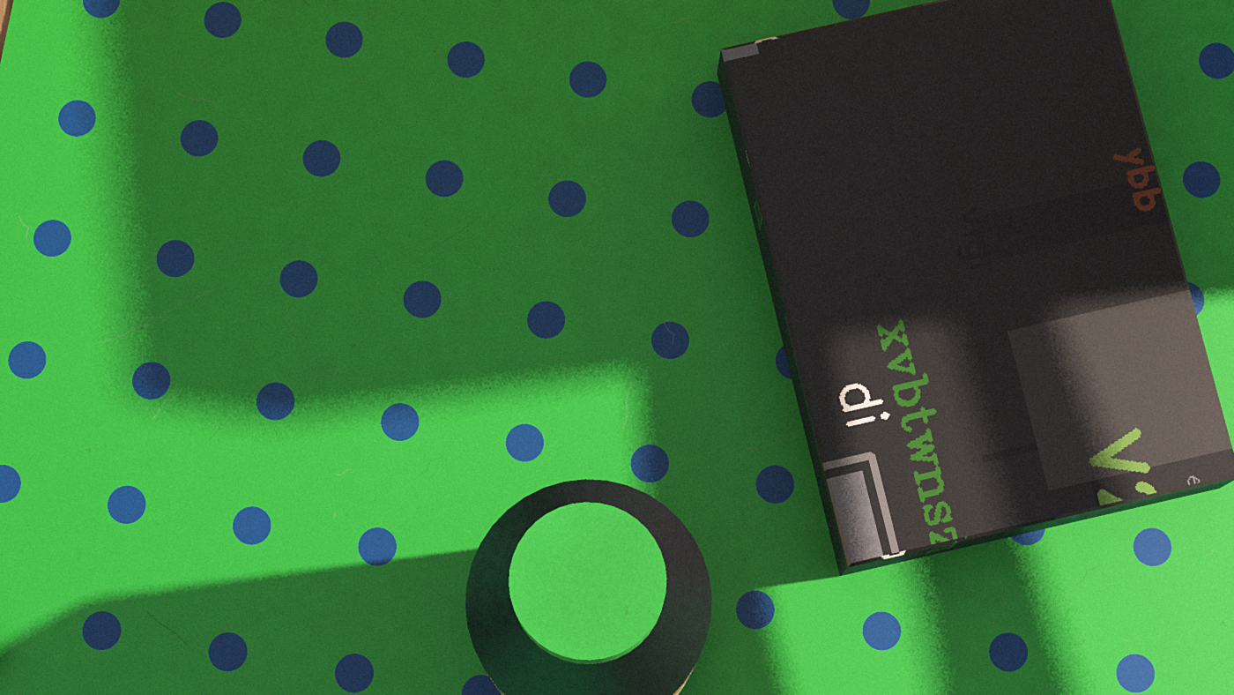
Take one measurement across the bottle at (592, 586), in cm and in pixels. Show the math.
Real size ≈ 5.0 cm
Edge pixels: (466, 586), (709, 586)
Size in the image = 709 - 466 = 243 px
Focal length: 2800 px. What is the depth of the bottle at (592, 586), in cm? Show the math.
Depth = focal length × real size / size in the image = 2800 × 5.0 / 243 = 57.6 cm
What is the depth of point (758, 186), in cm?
68.2
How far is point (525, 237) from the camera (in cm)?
70.5
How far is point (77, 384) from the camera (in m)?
0.70
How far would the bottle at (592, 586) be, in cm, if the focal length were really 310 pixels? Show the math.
Depth = focal length × real size / size in the image = 310 × 5.0 / 243 = 6.4 cm
